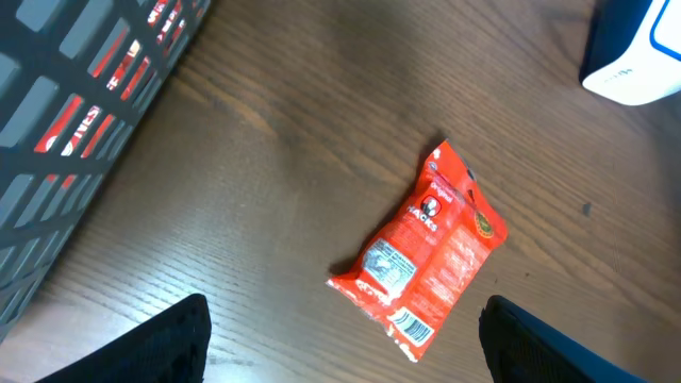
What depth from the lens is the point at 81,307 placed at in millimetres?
261

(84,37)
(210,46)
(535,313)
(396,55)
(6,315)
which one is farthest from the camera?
(535,313)

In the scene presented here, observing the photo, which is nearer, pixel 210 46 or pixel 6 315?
pixel 6 315

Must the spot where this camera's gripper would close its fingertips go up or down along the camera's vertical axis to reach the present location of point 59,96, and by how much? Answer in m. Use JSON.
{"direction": "up", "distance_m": 0.069}

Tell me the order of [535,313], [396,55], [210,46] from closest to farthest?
[210,46], [396,55], [535,313]

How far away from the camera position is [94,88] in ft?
0.480

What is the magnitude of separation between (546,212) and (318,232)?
0.247 m

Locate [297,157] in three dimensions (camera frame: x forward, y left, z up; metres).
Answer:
(0.303, 0.040, 0.030)

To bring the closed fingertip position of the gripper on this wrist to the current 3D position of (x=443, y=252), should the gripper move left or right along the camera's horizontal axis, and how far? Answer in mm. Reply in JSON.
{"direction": "right", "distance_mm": 88}

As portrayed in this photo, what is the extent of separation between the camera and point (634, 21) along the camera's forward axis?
1.076ft

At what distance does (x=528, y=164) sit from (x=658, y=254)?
211 mm

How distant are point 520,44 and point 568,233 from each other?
0.692 feet

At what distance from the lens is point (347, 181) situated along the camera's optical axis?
314 millimetres

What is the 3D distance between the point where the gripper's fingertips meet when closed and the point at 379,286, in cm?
19.9

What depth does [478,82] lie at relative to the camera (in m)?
0.350

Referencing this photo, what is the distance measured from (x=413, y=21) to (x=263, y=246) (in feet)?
0.834

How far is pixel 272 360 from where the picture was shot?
11.64 inches

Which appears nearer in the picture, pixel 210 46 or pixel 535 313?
pixel 210 46

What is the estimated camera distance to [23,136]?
121 mm

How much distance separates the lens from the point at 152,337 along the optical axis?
69 mm

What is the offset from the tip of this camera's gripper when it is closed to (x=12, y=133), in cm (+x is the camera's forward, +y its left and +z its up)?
(1.9, 11.0, 5.3)

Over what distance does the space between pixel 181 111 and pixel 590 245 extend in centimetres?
43.8

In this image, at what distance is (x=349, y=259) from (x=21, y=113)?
245 millimetres

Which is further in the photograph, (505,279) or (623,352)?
(623,352)

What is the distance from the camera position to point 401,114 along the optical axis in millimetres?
328

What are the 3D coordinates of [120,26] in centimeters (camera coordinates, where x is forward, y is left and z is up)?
(13.9, 9.1, 6.8)

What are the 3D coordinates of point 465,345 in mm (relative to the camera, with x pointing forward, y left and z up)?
(341, -121, -152)
